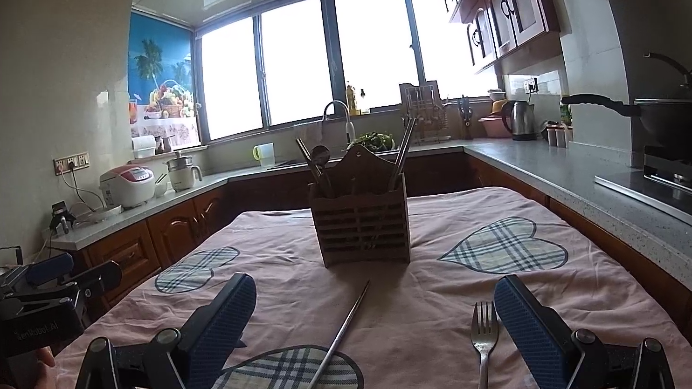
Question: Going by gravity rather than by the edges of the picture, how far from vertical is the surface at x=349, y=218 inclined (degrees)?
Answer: 1

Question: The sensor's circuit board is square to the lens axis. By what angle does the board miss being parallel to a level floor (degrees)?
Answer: 77

